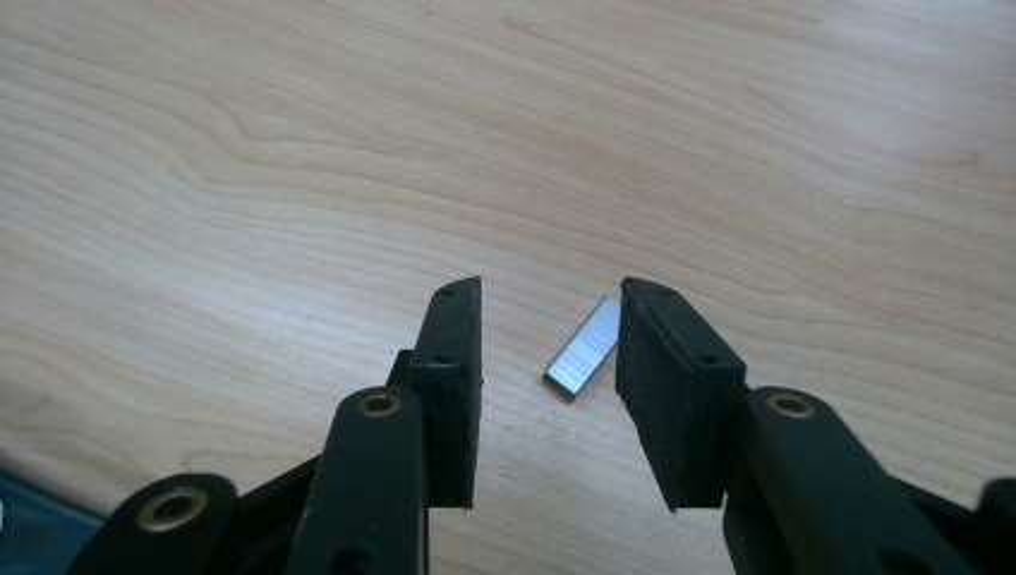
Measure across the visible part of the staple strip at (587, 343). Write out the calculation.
Physical size: about 1.2 cm
Endpoints: (575, 334), (606, 357)
Size in pixels = sqrt((606 - 575)^2 + (357 - 334)^2) = 39 px
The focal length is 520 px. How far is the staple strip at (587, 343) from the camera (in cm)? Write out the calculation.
Depth = focal length * physical size / size in pixels = 520 * 1.2 / 39 = 16.0 cm
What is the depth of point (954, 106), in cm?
22.8
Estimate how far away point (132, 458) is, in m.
0.16
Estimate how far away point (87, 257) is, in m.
0.19
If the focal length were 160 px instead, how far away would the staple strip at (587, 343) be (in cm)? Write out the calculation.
Depth = focal length * physical size / size in pixels = 160 * 1.2 / 39 = 4.9 cm
